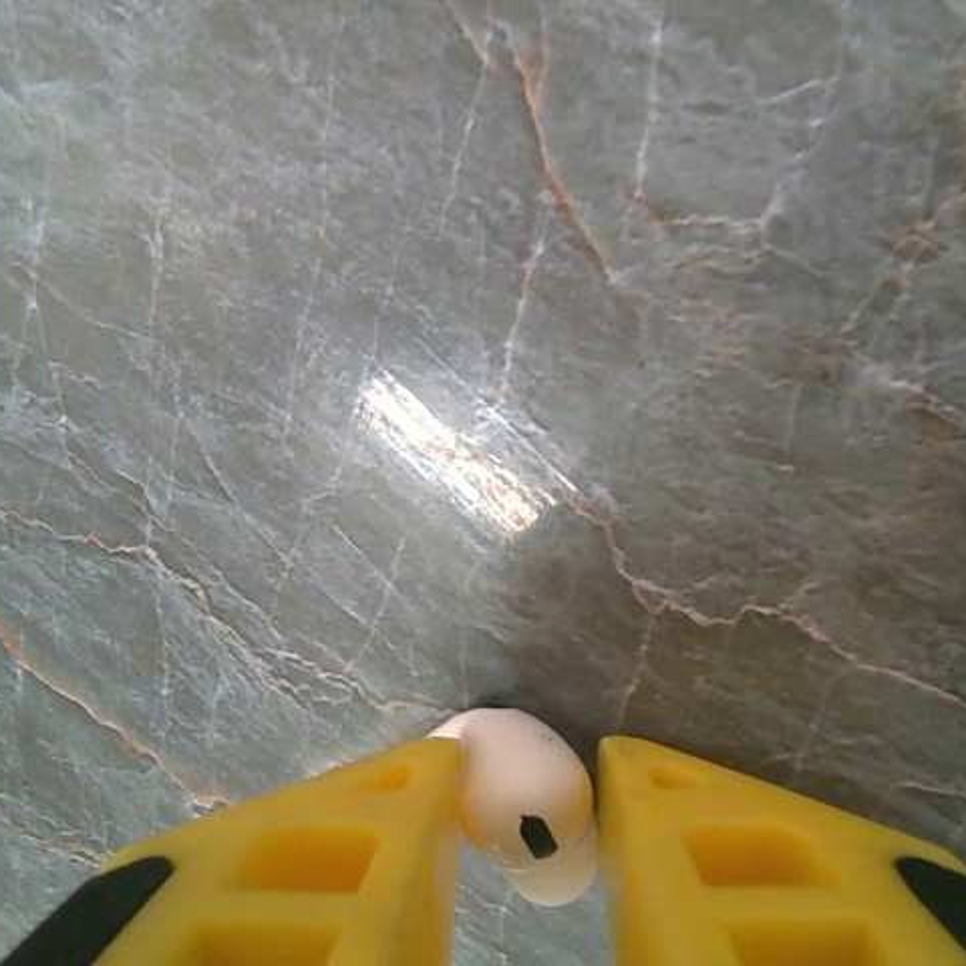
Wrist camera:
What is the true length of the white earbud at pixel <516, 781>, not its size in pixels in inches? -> 1.0
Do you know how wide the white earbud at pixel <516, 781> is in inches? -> 0.6
